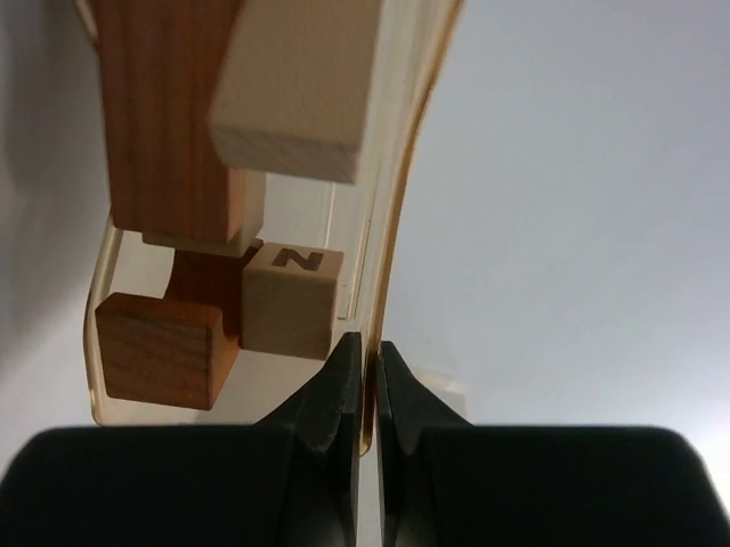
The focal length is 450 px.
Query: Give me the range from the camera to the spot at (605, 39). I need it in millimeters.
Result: Looks like 535 mm.
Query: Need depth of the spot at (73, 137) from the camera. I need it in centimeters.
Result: Somewhere near 12.2 cm.
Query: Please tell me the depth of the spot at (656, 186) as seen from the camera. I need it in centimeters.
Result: Estimated at 64.8 cm.
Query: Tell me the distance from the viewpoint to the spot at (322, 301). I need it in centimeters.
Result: 13.2 cm, roughly.
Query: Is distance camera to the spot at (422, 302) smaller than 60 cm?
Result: No.
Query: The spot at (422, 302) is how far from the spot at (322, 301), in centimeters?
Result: 75.3 cm or so.
